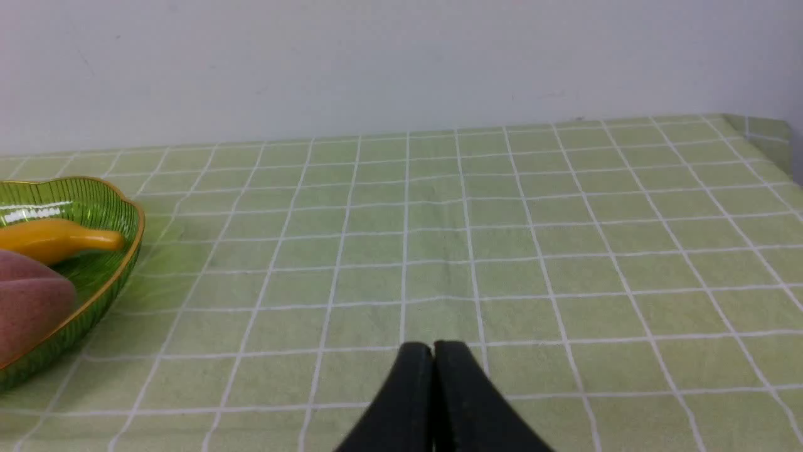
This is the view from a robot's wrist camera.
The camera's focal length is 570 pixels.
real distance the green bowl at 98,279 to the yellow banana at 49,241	3.9 centimetres
